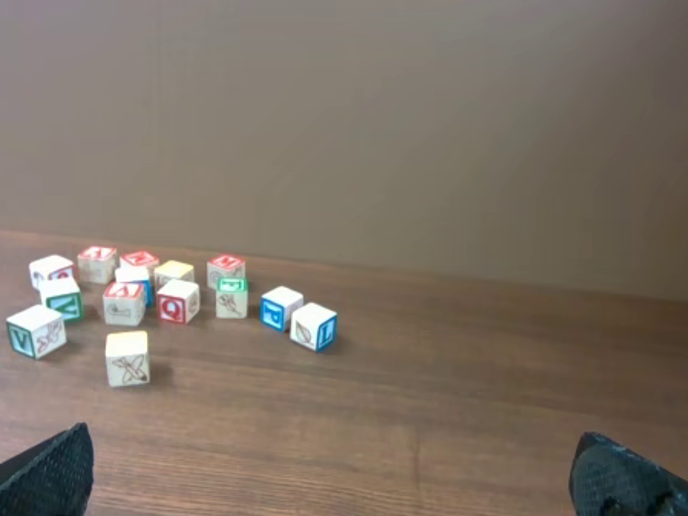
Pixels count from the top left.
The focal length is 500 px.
What's the approach distance from the fingertips to the white cube at <36, 326>?
(A) 0.035m (B) 0.270m (C) 0.069m (D) 0.136m
B

Looking at the image, does the white cube at <36, 326> sit to the right of the end effector?
(A) Yes (B) No
B

